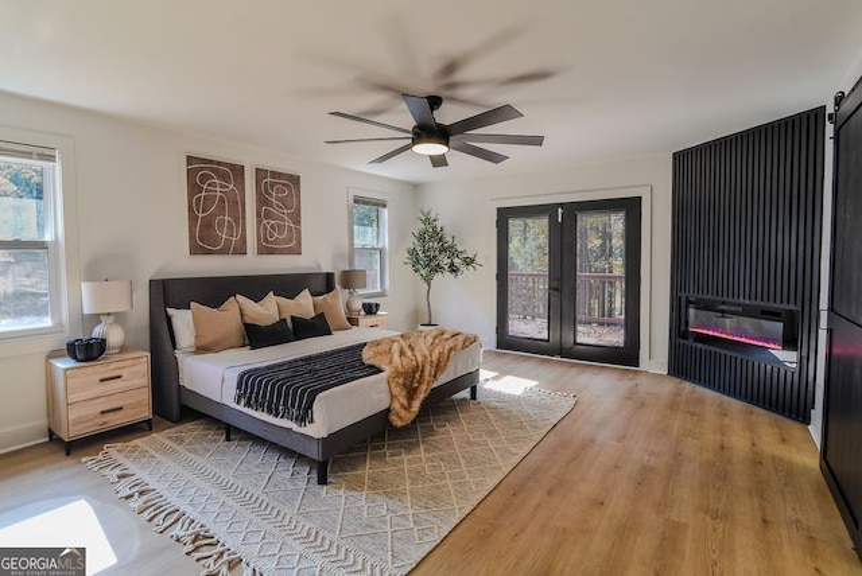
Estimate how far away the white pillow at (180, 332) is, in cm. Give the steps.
Edge pixels: (178, 308), (186, 351)
Real size ≈ 38.9 cm
Apparent size = √((186 − 178)² + (351 − 308)²) = 44 px
Focal length ≈ 440 px
Distance from the camera = focal length × real size / apparent size = 440 × 38.9 / 44 = 389.0 cm
